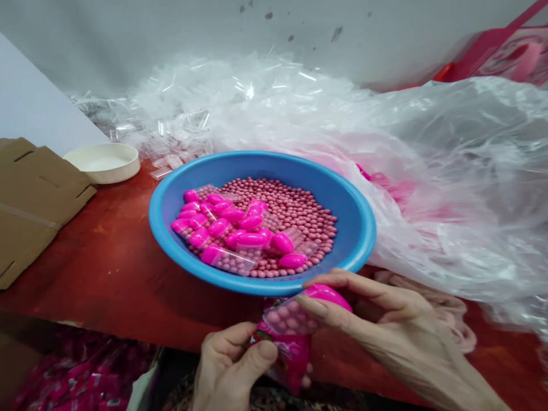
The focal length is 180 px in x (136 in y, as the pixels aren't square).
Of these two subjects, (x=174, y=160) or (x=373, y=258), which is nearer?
(x=373, y=258)

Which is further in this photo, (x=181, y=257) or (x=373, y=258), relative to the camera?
(x=373, y=258)

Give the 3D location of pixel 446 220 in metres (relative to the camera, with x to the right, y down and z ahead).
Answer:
(0.241, 0.030, 0.354)

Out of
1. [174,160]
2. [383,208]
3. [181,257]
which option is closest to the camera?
[181,257]

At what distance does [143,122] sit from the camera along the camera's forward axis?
0.47 m

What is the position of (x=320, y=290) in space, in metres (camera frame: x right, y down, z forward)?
(0.036, 0.094, 0.169)

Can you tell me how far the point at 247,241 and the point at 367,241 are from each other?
5.96 inches

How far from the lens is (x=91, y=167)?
353 millimetres

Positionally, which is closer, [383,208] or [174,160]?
[383,208]

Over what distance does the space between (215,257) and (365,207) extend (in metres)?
0.24

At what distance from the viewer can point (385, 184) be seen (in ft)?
1.54

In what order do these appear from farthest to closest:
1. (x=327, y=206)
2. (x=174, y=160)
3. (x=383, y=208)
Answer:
(x=174, y=160), (x=327, y=206), (x=383, y=208)

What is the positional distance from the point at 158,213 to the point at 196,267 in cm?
11.5

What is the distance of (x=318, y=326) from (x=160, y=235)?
199mm

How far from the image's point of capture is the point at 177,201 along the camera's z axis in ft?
0.99

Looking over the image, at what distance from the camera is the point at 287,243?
0.920 ft

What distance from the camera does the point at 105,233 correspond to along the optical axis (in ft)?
0.92

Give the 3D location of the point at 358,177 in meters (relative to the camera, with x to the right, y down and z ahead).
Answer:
(0.127, -0.061, 0.343)

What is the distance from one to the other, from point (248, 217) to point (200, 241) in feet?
0.30

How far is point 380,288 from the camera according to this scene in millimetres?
168

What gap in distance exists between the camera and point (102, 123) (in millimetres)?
442

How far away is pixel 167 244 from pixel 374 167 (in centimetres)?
46.5

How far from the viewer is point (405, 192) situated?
1.430ft
